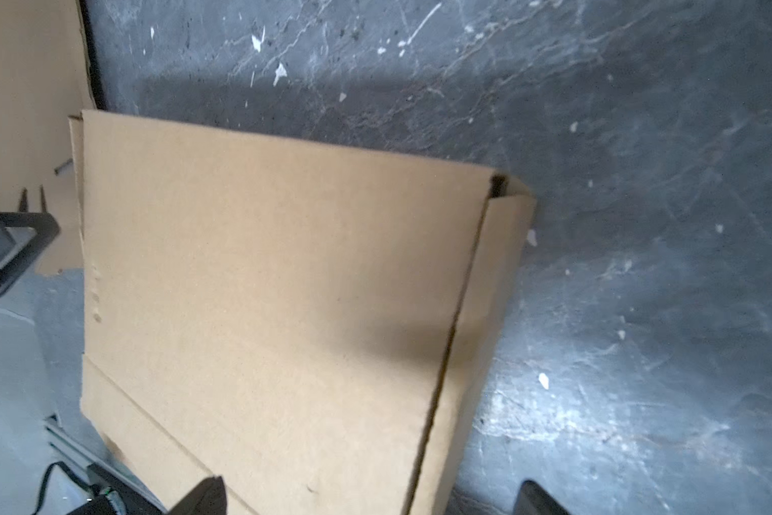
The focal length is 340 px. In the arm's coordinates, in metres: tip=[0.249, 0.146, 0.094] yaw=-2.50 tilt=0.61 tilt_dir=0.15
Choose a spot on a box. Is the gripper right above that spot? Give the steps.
Box: at (297, 275)
Where the gripper would land: (410, 439)
Error right in the picture ≈ -0.051 m
Error up in the picture ≈ 0.050 m
Picture right, in the arm's axes = (cos(yaw), sin(yaw)) = (cos(-2.50), sin(-2.50)) = (-0.801, -0.598)
Picture up, in the arm's axes = (-sin(yaw), cos(yaw)) = (0.598, -0.801)
Move = error right · picture right + error up · picture up = -0.051 · (-0.801, -0.598) + 0.050 · (0.598, -0.801) = (0.071, -0.010) m
Target = tip + move = (0.249, 0.146) + (0.071, -0.010) = (0.320, 0.136) m
Length of the move = √(0.071² + (-0.010)²) = 0.072 m
Lined up (within 0.02 m)? 0.072 ≥ 0.02, so no
